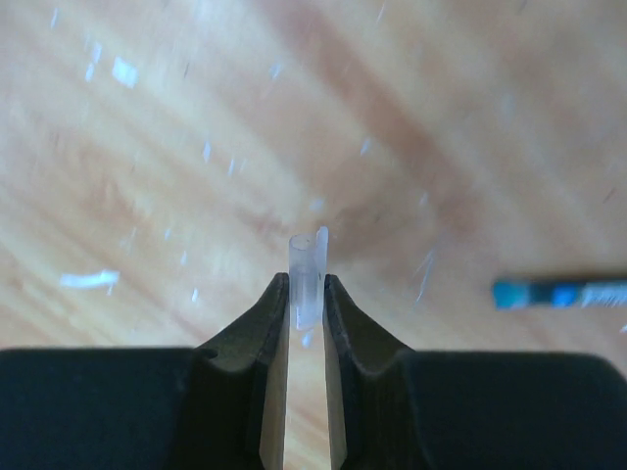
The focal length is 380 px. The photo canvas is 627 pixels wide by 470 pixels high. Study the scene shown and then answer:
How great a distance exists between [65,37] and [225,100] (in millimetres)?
59

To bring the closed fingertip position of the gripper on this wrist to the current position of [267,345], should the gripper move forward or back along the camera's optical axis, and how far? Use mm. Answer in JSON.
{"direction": "back", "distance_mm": 68}

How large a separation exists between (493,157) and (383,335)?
7.8cm

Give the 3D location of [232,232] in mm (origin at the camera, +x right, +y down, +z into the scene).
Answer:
(-33, 0, 161)

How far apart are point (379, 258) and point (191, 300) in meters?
0.09

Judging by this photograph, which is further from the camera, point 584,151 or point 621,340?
point 621,340

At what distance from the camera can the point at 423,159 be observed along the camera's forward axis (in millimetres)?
132

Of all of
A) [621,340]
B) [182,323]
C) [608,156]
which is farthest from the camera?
[182,323]

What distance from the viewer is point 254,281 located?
173mm

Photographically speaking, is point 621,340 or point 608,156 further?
point 621,340

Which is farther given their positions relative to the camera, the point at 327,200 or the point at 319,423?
the point at 319,423

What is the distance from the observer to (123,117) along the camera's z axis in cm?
14.1

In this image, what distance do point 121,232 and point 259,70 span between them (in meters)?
0.10

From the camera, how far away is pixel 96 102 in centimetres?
14.0

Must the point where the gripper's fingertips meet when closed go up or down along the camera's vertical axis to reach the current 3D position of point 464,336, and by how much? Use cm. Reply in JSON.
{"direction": "down", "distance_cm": 2.7}

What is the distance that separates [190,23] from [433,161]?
0.09 metres

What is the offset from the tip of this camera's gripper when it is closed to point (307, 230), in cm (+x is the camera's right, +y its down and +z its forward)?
(0.5, -2.0, 0.6)

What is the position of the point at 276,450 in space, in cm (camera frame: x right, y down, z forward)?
(-0.7, 4.5, 7.7)

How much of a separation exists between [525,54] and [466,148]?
0.03 meters

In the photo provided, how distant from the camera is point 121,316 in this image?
0.655ft

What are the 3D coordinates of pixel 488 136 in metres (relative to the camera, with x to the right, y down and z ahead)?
(0.059, -0.032, 0.125)

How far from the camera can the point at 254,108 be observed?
0.433ft

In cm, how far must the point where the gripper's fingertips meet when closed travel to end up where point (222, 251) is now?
3.8

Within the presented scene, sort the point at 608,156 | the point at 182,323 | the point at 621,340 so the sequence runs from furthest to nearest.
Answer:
1. the point at 182,323
2. the point at 621,340
3. the point at 608,156

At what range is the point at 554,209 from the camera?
0.13 metres

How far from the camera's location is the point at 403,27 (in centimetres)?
11.3

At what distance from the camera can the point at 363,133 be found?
13.1 cm
